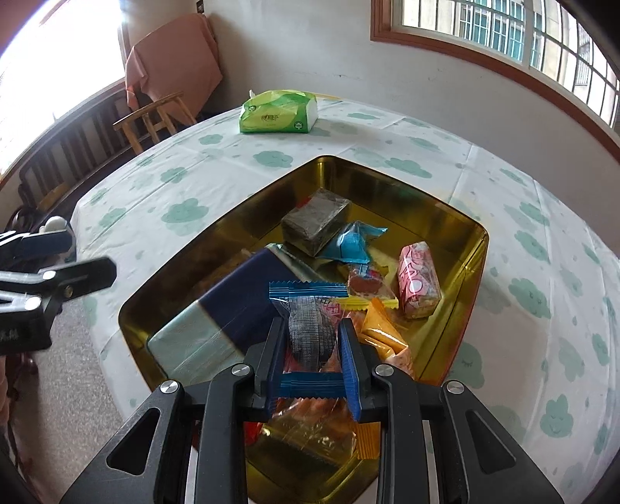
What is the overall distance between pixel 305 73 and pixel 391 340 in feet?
5.381

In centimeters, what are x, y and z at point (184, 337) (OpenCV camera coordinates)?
(-7.5, 4.5, 12.4)

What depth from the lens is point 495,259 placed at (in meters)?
0.200

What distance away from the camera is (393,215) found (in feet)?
0.728

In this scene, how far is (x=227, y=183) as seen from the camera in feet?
0.943

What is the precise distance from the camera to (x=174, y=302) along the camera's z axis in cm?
16.3

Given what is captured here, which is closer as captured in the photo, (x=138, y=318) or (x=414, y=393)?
(x=414, y=393)

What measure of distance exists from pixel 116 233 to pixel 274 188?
0.785 feet

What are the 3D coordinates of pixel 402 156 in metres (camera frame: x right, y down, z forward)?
(0.141, -0.163, 0.324)

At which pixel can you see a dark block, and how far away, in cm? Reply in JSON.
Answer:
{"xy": [315, 223], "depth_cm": 19.1}

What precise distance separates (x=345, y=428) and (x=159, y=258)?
0.748ft

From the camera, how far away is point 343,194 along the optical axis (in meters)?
0.246

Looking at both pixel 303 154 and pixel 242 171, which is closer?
pixel 242 171

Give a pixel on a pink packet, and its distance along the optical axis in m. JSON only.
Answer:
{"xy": [418, 279], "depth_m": 0.152}

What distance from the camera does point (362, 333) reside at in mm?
119

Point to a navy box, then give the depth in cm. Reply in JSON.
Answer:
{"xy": [236, 305], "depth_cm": 13.8}

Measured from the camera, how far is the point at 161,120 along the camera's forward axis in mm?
856

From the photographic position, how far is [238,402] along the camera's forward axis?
0.064 metres

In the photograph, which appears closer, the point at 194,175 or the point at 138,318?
the point at 138,318

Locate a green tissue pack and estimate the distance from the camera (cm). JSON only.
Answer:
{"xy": [276, 111], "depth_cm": 35.4}

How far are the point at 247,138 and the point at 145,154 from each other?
0.260 meters
